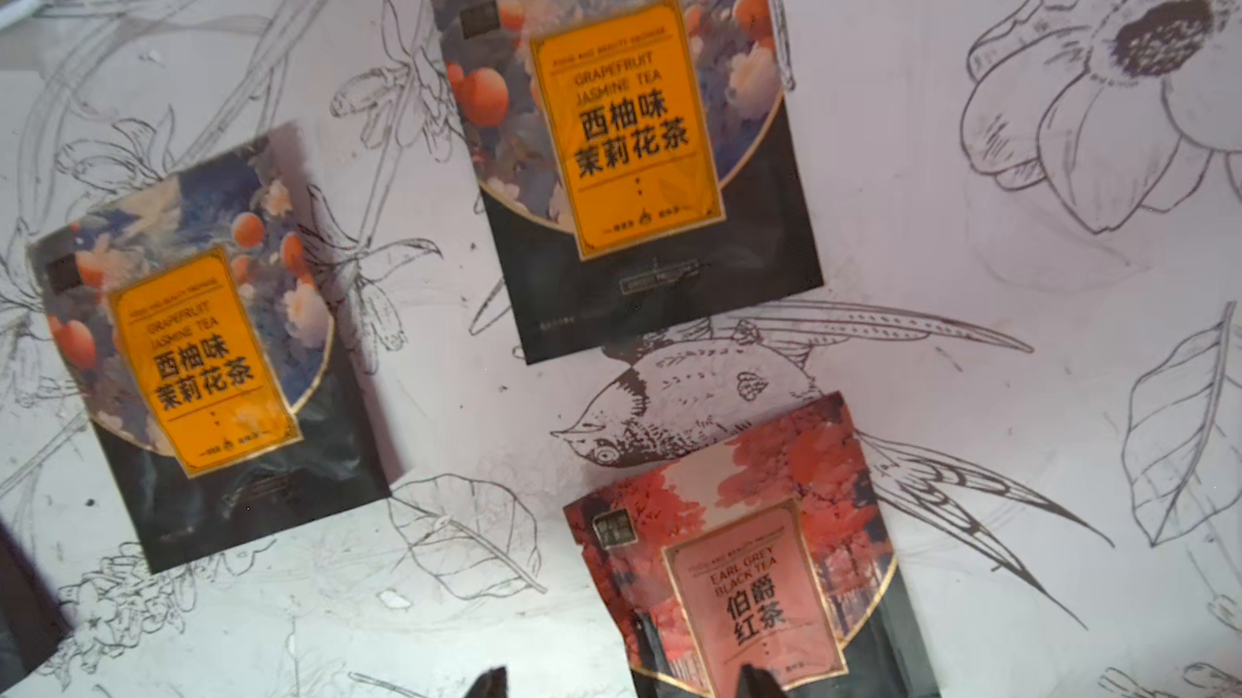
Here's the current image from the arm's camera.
<question>Edge to edge, how wide is the yellow label seen at (617, 82), in centimetres? Just the number.</question>
<answer>4</answer>
<question>Estimate the camera's range to the yellow label seen at (617, 82). [centimetres] Just the number.</question>
<answer>13</answer>
